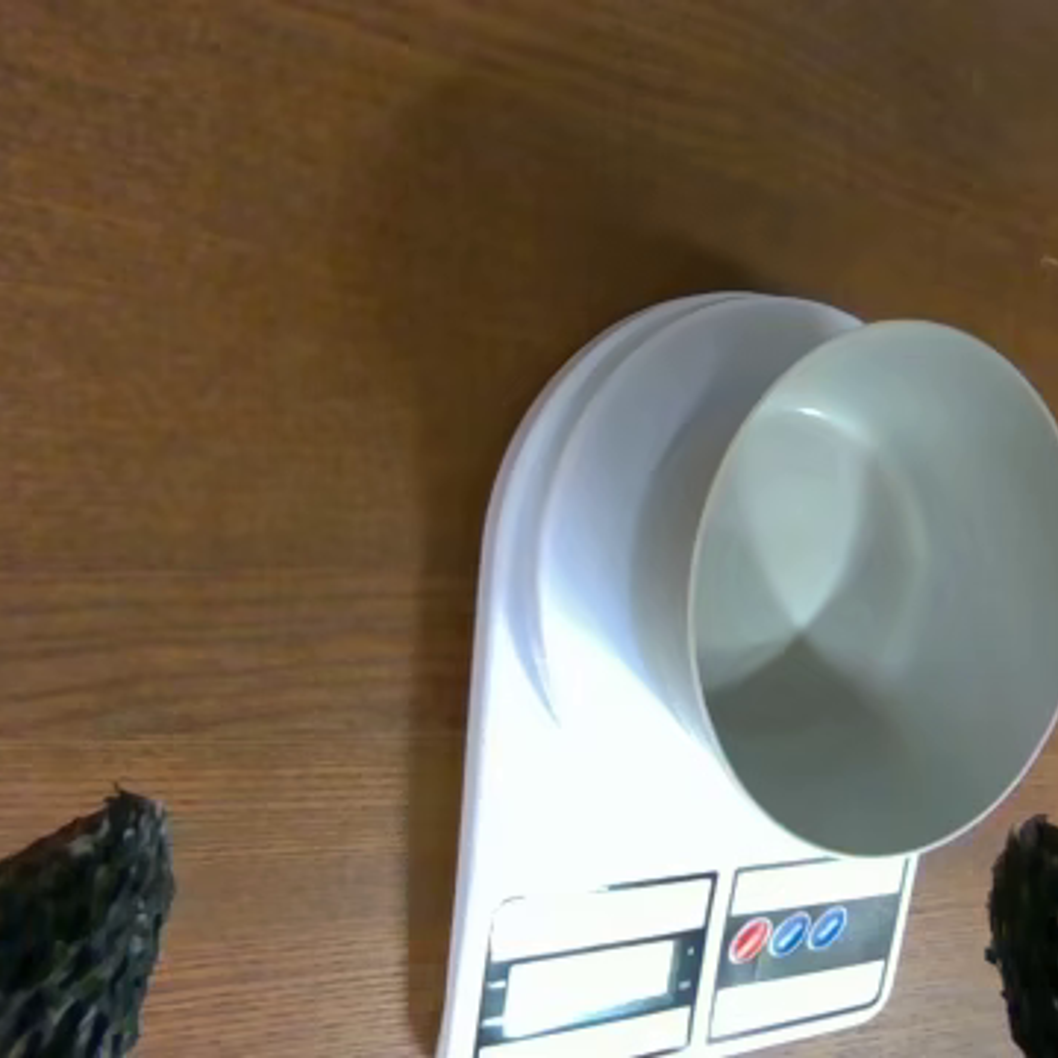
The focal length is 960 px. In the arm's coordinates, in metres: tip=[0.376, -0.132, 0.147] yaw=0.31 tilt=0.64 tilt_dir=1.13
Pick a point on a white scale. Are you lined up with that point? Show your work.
White scale: pixel (665, 936)
Where the gripper would land, going straight down: (306, 660)
Gap right in the image ≈ 0.095 m
Gap up in the image ≈ -0.080 m
Image right, in the arm's axes = (cos(yaw), sin(yaw)) = (cos(0.31), sin(0.31)) = (0.952, 0.305)
Image up, in the arm's axes = (-sin(yaw), cos(yaw)) = (-0.305, 0.952)
Move = gap right × image right + gap up × image up = 0.095 × (0.952, 0.305) + (-0.080) × (-0.305, 0.952) = (0.115, -0.047) m
Target = tip + move = (0.376, -0.132) + (0.115, -0.047) = (0.491, -0.179) m
Distance to move = √(0.115² + (-0.047)²) = 0.124 m
Lined up (within 0.02 m)? 0.124 ≥ 0.02, so no
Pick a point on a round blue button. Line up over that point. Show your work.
Round blue button: pixel (827, 927)
Where the gripper would land, going straight down: (306, 660)
Gap right in the image ≈ 0.153 m
Gap up in the image ≈ -0.089 m
Image right, in the arm's axes = (cos(yaw), sin(yaw)) = (cos(0.31), sin(0.31)) = (0.952, 0.305)
Image up, in the arm's axes = (-sin(yaw), cos(yaw)) = (-0.305, 0.952)
Move = gap right × image right + gap up × image up = 0.153 × (0.952, 0.305) + (-0.089) × (-0.305, 0.952) = (0.173, -0.038) m
Target = tip + move = (0.376, -0.132) + (0.173, -0.038) = (0.549, -0.170) m
Distance to move = √(0.173² + (-0.038)²) = 0.177 m
Already lined up (within 0.02 m)? 0.177 ≥ 0.02, so no
